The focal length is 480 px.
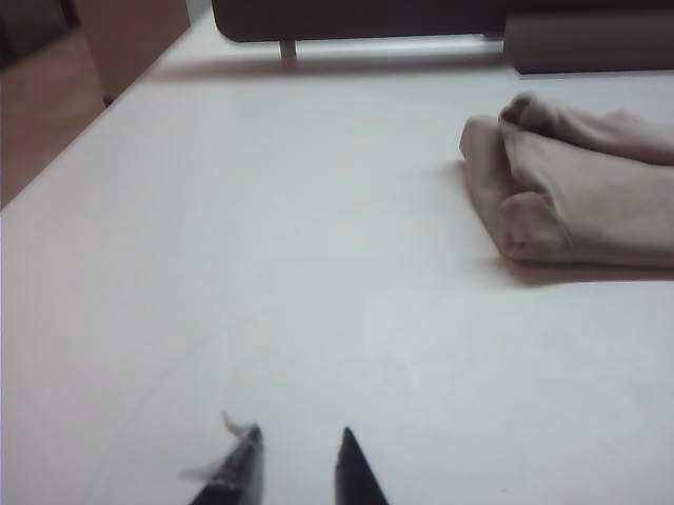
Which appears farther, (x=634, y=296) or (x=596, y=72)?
(x=596, y=72)

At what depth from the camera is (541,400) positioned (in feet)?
0.769

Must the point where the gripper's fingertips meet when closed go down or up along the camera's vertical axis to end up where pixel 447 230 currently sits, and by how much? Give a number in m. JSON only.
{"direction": "up", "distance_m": 0.055}

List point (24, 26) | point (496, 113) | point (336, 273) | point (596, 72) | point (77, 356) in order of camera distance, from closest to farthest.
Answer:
point (77, 356) < point (336, 273) < point (496, 113) < point (596, 72) < point (24, 26)

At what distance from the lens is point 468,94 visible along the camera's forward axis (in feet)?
1.869

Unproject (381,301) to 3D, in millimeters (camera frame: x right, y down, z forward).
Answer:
(22, 29, 295)

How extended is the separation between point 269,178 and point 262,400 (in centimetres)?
23.6

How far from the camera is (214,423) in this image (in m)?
0.231

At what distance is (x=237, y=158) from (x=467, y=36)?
1.417ft

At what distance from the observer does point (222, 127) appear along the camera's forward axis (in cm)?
52.2

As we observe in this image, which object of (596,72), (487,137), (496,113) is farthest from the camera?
(596,72)

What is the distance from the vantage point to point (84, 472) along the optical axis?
0.701 ft

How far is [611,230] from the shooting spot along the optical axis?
0.299 meters

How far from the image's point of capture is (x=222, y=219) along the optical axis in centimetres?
37.7

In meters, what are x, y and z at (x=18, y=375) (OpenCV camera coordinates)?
(-0.177, 0.066, 0.260)

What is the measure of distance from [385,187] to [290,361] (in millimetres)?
196

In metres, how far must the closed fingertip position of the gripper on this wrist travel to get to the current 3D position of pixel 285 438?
0.139

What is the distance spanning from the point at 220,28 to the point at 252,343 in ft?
1.876

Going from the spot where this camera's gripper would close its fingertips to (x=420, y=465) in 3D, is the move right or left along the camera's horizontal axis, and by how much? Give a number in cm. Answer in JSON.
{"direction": "right", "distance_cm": 4.2}

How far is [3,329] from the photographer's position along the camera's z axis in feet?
0.944

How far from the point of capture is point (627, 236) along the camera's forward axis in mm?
300

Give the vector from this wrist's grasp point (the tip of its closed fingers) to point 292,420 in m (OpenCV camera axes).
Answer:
(-0.017, 0.042, 0.136)

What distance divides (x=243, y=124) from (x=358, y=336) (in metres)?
0.340

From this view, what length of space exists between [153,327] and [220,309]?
0.040 m

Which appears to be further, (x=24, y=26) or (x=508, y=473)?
(x=24, y=26)

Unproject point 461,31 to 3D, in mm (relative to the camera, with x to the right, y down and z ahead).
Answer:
(164, -316, 680)
